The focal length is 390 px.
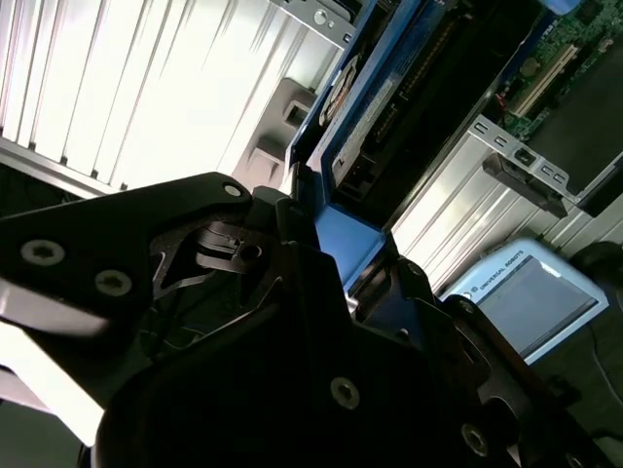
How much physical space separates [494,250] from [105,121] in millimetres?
556

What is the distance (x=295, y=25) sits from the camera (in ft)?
1.394

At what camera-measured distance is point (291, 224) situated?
0.109 m

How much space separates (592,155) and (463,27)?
1.076 ft

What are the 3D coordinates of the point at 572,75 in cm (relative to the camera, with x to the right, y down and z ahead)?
(30.0, -17.9, 43.5)

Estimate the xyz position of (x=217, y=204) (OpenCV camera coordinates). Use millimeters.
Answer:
(-24, -7, 99)

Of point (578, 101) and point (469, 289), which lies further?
point (469, 289)

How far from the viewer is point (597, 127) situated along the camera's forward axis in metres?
0.373

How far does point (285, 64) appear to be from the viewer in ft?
1.460

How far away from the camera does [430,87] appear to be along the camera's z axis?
0.397 ft

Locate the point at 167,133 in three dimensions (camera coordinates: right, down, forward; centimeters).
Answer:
(-17.9, -12.5, 48.4)

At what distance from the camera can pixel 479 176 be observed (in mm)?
520

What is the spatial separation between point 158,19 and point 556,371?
228.0 centimetres

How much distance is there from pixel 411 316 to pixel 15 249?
89 millimetres

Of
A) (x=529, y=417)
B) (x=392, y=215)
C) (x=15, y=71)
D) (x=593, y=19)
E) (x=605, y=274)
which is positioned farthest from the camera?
(x=605, y=274)

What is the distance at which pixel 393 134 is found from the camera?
0.420 ft

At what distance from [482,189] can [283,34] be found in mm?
329

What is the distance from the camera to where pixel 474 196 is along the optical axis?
1.758 ft

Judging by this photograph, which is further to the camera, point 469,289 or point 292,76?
point 469,289

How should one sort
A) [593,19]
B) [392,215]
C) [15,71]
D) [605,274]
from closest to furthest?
[392,215] < [593,19] < [15,71] < [605,274]

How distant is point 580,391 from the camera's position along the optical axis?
2.004 m

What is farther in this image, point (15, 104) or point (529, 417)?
point (15, 104)

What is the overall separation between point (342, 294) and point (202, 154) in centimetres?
45.0
